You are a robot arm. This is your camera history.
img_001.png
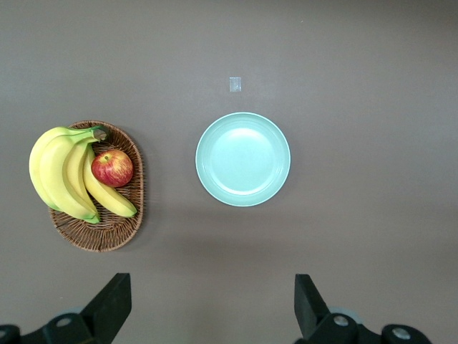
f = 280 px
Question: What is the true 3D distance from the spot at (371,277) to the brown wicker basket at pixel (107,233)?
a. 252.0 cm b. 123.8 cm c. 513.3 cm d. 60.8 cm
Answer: d

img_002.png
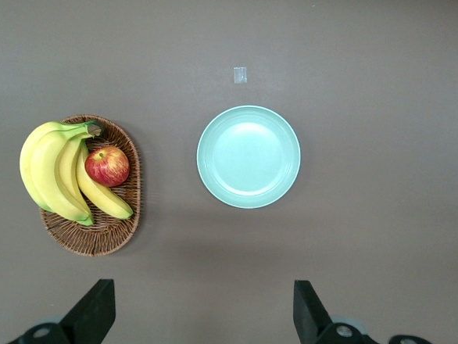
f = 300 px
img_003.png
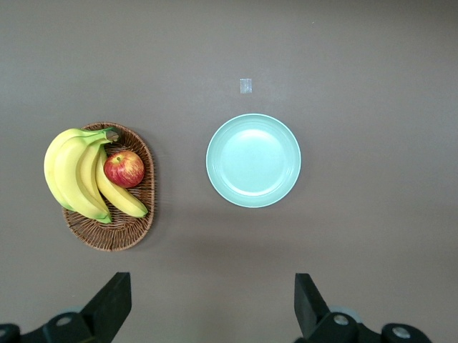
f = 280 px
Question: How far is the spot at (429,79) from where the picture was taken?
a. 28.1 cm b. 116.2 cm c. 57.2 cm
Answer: c

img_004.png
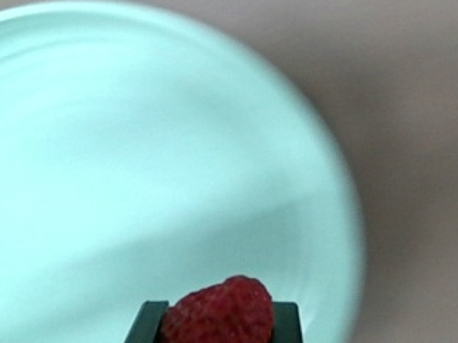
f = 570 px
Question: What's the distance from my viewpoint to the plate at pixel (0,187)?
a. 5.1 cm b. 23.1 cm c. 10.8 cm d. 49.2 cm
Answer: b

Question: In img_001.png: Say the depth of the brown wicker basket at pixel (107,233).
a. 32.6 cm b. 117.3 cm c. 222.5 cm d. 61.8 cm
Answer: d

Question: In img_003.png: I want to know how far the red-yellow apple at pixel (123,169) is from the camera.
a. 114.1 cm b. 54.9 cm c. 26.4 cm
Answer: b

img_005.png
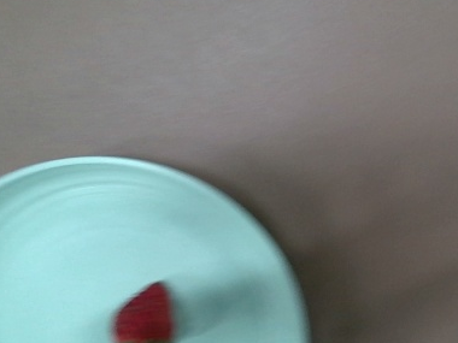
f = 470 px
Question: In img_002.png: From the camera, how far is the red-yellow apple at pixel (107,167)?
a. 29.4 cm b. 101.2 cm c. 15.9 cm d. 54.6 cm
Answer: d

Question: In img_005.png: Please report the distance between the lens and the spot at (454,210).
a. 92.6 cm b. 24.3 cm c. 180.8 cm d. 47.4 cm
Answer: b

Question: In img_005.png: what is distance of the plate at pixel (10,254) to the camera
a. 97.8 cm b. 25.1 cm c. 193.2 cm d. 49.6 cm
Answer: b

